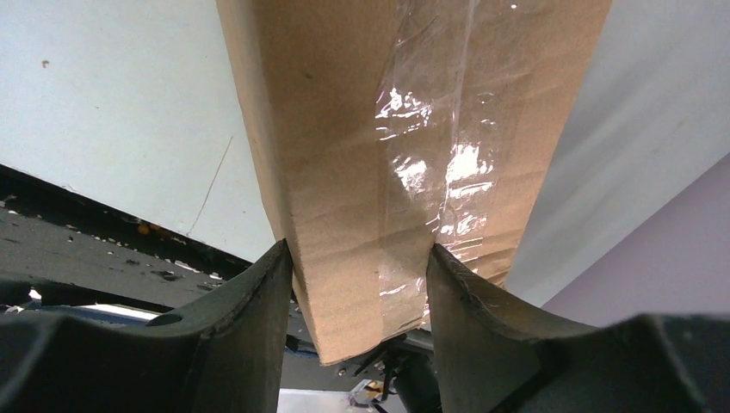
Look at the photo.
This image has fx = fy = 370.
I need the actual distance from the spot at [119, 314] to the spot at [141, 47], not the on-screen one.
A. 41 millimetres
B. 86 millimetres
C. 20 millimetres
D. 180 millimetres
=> D. 180 millimetres
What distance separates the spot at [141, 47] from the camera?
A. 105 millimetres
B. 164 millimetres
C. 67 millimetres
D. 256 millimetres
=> B. 164 millimetres
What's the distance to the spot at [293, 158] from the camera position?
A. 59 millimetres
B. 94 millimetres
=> B. 94 millimetres
